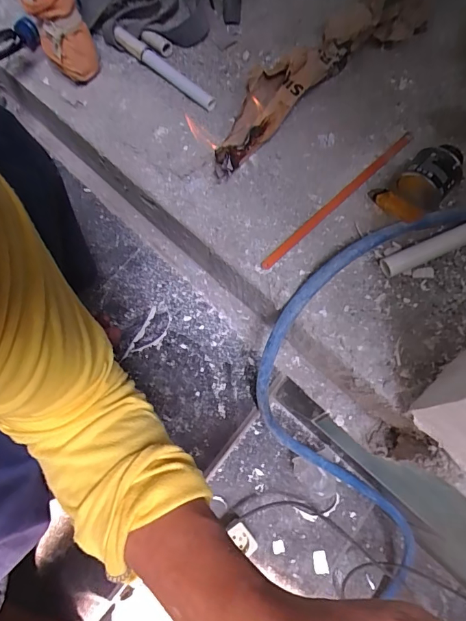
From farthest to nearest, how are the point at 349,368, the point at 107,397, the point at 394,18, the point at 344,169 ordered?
the point at 394,18
the point at 344,169
the point at 349,368
the point at 107,397

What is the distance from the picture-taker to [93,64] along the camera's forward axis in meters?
0.603

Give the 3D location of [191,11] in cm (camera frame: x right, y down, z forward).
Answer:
(-7.2, -51.8, 69.5)

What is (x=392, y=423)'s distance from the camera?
0.549 m

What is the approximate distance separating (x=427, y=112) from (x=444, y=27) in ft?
0.495

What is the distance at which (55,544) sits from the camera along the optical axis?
1.837 feet

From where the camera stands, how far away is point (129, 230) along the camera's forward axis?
2.343 feet

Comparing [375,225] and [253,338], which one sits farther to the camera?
[253,338]

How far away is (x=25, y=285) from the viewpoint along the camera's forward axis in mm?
239

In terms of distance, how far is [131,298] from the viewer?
0.673 meters

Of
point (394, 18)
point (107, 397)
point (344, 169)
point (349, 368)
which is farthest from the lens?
point (394, 18)

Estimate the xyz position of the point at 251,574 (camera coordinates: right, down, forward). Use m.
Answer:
(0.010, 0.145, 0.220)

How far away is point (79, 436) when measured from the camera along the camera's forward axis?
0.984 feet

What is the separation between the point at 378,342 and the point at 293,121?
14.12 inches

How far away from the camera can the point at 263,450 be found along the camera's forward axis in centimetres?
77.9

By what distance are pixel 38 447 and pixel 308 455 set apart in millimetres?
503

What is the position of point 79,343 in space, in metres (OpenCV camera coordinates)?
(-0.112, 0.024, 0.293)

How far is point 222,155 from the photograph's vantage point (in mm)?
539

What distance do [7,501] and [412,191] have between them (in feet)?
1.829

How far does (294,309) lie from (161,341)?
0.810 feet

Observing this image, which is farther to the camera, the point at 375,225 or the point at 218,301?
the point at 218,301

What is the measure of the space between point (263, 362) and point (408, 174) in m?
0.303

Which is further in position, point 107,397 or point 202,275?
point 202,275
